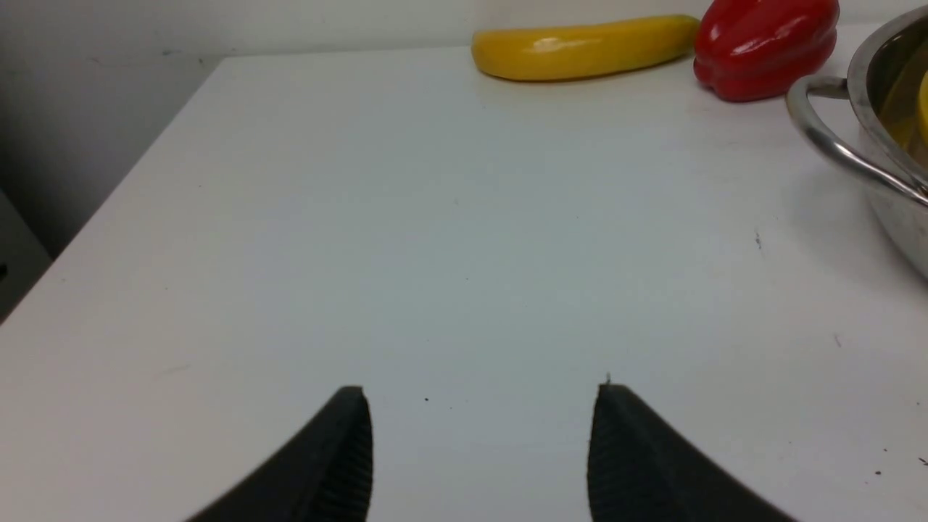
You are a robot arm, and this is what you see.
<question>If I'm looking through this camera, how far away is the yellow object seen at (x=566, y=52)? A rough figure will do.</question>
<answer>~468 mm.</answer>
